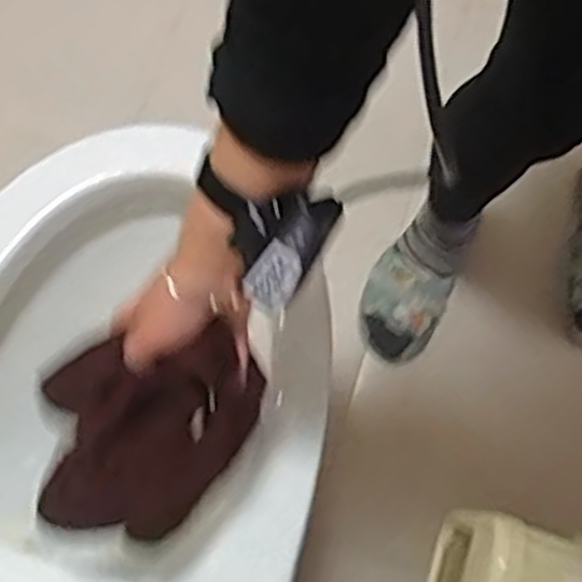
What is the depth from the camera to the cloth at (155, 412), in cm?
57.0
